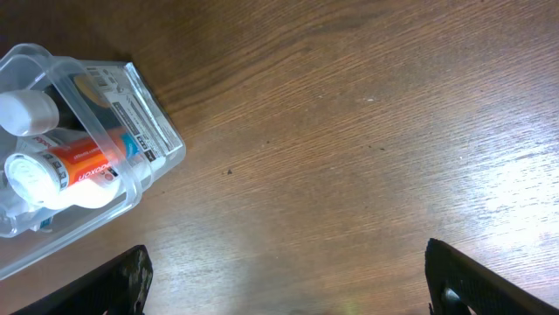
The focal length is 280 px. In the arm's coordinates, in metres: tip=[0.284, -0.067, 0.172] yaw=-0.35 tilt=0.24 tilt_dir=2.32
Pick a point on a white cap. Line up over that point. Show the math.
White cap: at (30, 117)
Going straight down, the gripper lands at: (319, 133)
Error right in the image ≈ -0.183 m
Error up in the image ≈ 0.028 m
Image right, in the arm's axes = (cos(yaw), sin(yaw)) = (cos(-0.35), sin(-0.35)) = (0.939, -0.343)
Image up, in the arm's axes = (-sin(yaw), cos(yaw)) = (0.343, 0.939)
Move = error right · image right + error up · image up = -0.183 · (0.939, -0.343) + 0.028 · (0.343, 0.939) = (-0.162, 0.089) m
Target = tip + move = (0.284, -0.067) + (-0.162, 0.089) = (0.122, 0.022) m
Length of the move = √((-0.162)² + 0.089²) = 0.185 m
Lined up before the move (within 0.02 m)? 0.185 ≥ 0.02, so no
